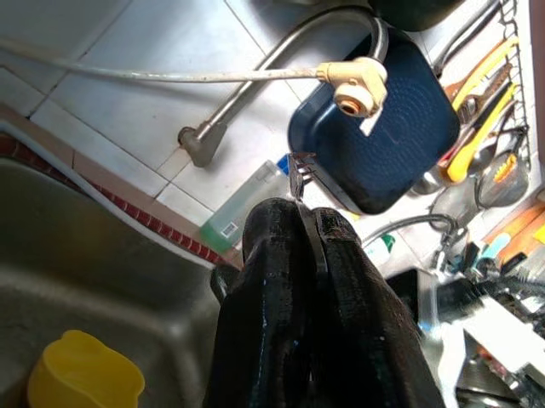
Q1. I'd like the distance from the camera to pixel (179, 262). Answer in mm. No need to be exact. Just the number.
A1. 500

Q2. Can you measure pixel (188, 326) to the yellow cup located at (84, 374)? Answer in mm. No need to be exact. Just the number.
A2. 222

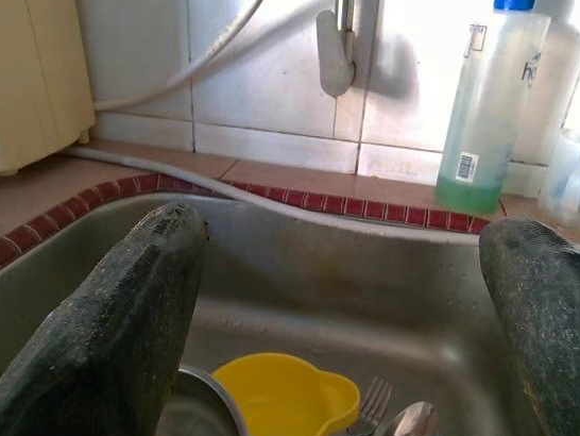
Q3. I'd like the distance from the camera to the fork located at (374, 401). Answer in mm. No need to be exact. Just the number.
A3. 387

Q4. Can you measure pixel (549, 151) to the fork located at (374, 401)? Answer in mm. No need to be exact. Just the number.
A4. 303

